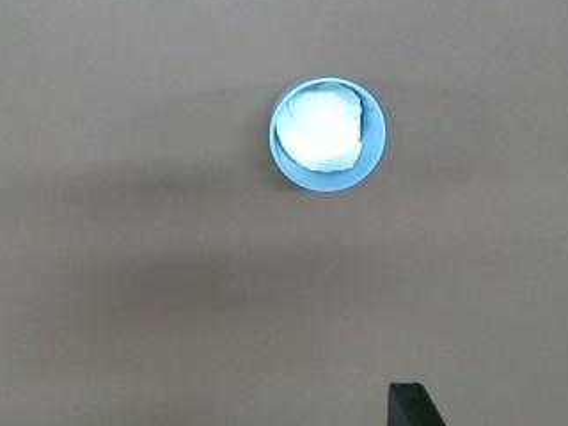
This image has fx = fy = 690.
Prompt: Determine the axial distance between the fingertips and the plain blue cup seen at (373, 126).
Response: 350 millimetres

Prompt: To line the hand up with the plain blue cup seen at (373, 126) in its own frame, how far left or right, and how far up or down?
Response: 115 millimetres right and 41 millimetres up

